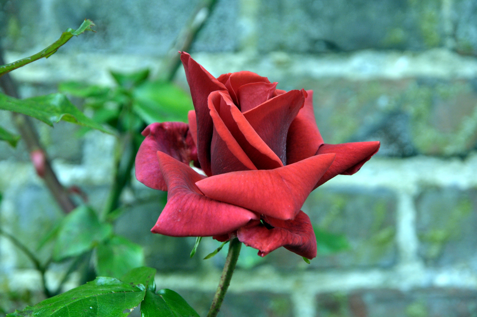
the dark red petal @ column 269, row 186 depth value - 0.15 m
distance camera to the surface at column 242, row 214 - 0.15 m
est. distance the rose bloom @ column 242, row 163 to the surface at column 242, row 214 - 0.02 m
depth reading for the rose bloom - 0.16 m
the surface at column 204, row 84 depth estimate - 0.17 m
